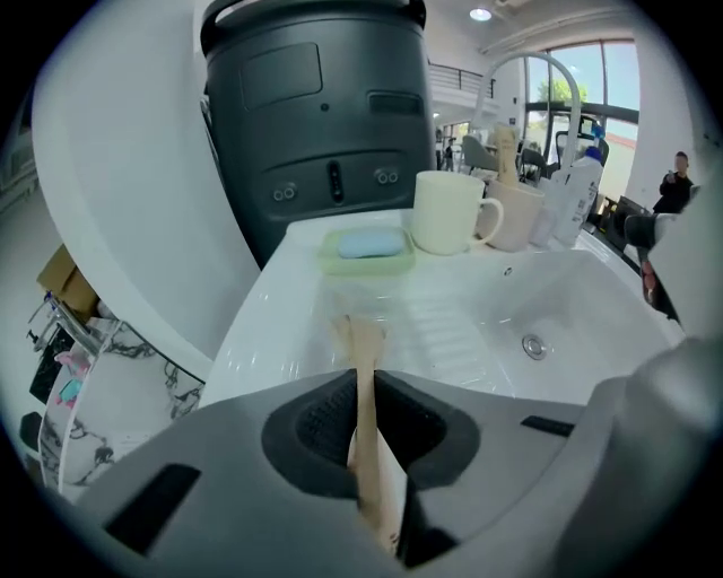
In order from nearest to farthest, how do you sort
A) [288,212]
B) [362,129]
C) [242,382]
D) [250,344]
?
[242,382] → [250,344] → [362,129] → [288,212]

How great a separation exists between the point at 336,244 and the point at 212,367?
7.33 inches

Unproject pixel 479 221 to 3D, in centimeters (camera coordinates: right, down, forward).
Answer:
(17.7, -9.9, 22.4)

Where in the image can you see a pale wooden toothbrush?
(362, 360)

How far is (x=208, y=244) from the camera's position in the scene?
22.0cm

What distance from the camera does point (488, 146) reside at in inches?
49.69

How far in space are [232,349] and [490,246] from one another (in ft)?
1.113

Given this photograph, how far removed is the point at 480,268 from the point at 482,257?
24 millimetres

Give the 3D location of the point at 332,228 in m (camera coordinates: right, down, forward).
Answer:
(-0.048, -0.088, 0.249)

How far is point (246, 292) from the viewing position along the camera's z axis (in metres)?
0.316

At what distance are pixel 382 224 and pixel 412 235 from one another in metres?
0.052

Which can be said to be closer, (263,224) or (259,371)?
(259,371)

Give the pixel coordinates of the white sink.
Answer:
(588,299)

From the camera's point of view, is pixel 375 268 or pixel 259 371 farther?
pixel 375 268

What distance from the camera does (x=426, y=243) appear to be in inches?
8.23

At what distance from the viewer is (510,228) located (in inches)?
7.40

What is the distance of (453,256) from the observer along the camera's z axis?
21.4 cm

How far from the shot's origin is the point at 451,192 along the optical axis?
0.158 metres

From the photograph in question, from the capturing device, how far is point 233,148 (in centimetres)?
24.6
